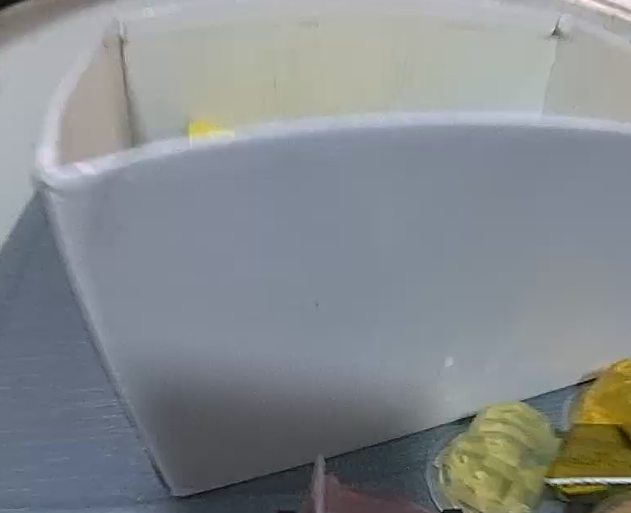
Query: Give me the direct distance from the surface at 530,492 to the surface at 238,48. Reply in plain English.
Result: The distance is about 256 millimetres.
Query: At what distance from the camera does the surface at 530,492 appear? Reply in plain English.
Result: It's 129 millimetres away.
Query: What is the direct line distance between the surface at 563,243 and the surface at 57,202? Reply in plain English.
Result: Somewhere around 123 millimetres.
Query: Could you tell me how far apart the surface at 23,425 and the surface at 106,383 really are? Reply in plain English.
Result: Estimated: 41 millimetres.
